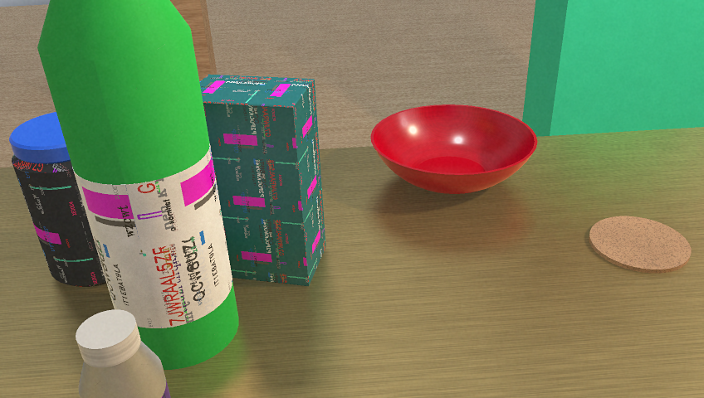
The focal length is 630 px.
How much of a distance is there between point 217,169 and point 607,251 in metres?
0.345

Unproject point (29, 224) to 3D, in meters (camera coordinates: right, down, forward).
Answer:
(-0.328, 0.026, 0.640)

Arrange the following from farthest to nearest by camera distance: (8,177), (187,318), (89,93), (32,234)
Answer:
(8,177) > (32,234) > (187,318) > (89,93)

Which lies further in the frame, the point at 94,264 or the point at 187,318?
the point at 94,264

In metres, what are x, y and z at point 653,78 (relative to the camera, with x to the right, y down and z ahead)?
(0.783, -0.314, 1.634)

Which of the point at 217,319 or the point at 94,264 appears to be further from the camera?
the point at 94,264

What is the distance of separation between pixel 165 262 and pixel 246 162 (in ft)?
0.357

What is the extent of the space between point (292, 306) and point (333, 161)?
0.850ft

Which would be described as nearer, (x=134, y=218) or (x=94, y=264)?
(x=134, y=218)

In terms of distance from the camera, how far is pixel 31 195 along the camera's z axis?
499mm

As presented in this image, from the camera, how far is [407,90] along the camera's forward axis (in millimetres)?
2938

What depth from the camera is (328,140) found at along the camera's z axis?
8.208 ft

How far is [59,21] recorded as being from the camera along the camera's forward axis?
0.344 meters

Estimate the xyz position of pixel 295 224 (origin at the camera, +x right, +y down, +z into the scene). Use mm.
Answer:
(-46, 20, 506)

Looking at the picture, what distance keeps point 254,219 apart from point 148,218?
0.128 metres

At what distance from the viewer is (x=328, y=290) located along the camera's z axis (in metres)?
0.531

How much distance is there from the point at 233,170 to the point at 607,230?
0.348m

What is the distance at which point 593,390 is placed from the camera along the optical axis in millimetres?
429

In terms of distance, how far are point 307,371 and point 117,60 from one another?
0.247 meters

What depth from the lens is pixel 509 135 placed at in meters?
0.707

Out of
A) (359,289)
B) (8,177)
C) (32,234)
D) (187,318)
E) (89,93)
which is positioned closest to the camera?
(89,93)

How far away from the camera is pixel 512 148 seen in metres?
0.694

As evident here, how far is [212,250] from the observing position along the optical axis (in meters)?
0.436
